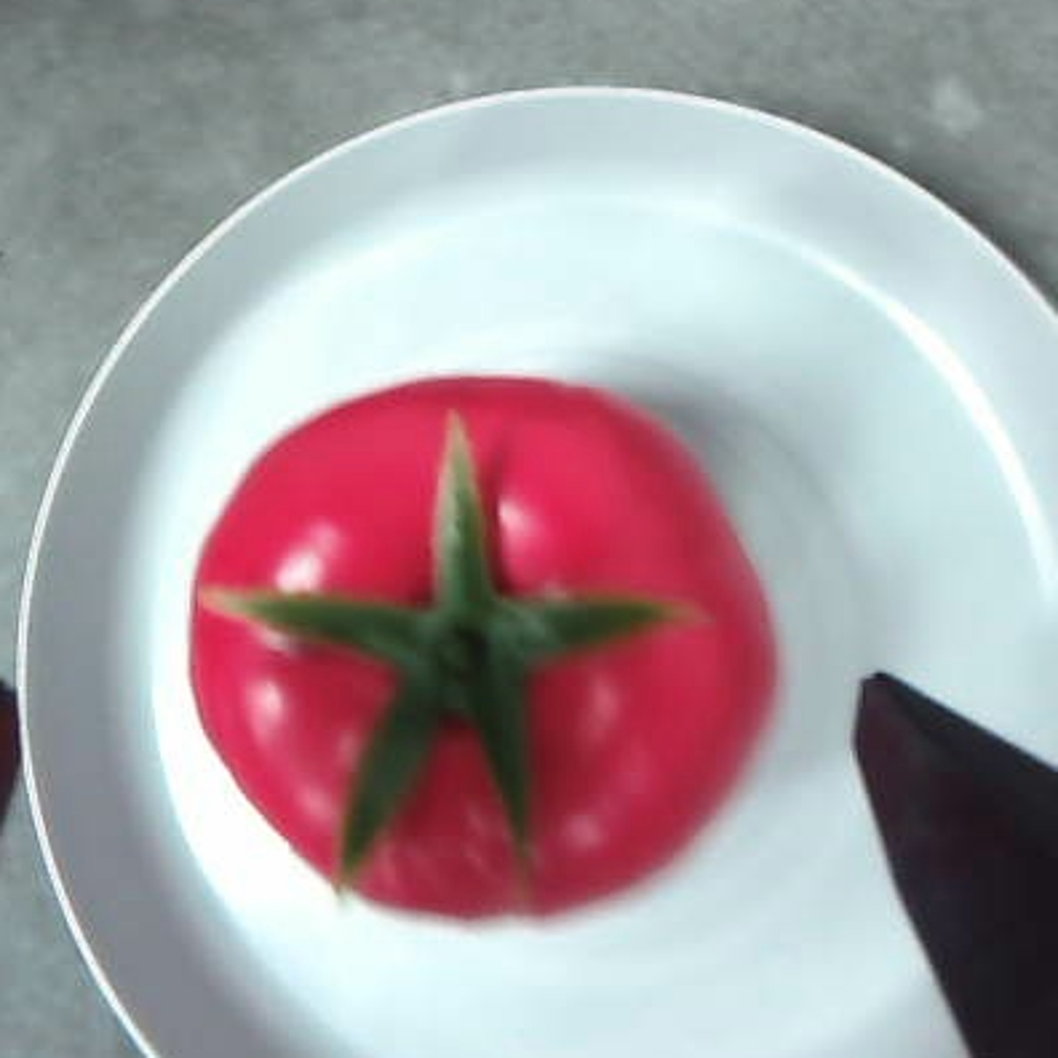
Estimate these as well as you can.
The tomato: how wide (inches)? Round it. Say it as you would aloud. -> three inches
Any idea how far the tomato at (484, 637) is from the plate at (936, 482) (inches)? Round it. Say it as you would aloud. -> four inches
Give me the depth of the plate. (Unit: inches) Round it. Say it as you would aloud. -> eight inches
